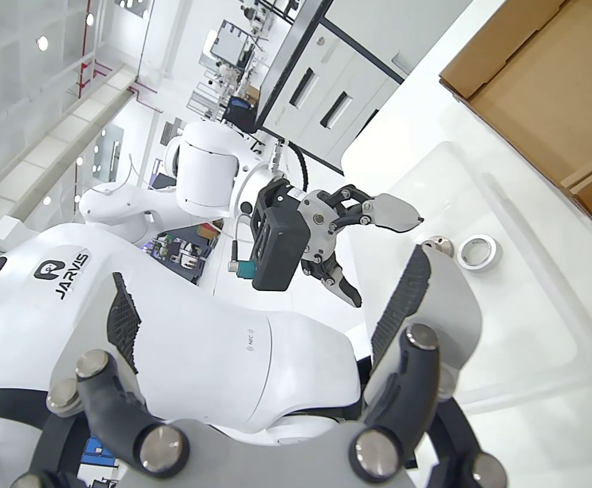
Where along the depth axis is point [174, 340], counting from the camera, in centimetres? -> 39.5 cm
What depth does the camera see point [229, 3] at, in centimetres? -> 461.4 cm
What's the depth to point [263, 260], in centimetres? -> 22.2 cm
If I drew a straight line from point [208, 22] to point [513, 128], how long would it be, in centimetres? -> 599.8 cm
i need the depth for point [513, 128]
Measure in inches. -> 16.1 in
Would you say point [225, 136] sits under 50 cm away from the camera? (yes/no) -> yes
